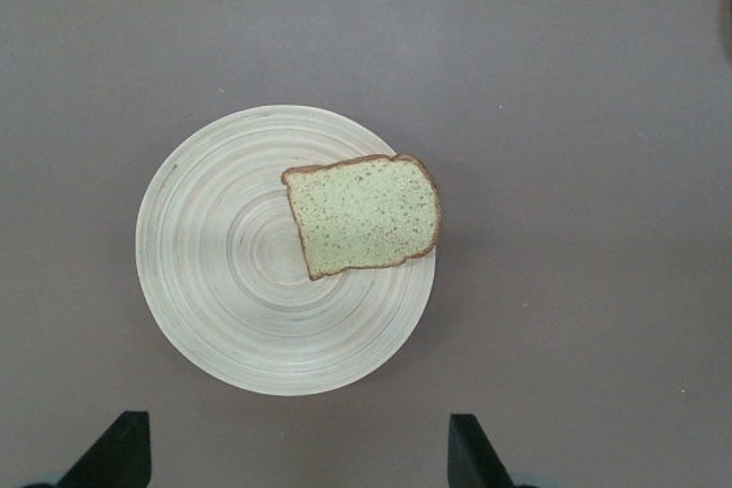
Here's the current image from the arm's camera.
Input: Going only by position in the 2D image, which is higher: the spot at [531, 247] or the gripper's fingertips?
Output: the spot at [531, 247]
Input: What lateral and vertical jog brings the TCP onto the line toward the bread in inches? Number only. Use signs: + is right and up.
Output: (1.6, 2.1)
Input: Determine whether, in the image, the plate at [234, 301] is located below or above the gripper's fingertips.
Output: above
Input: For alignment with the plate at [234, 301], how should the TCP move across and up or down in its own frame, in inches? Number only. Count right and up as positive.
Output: (-3.8, -1.8)
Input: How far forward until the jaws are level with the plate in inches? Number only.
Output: 14.9
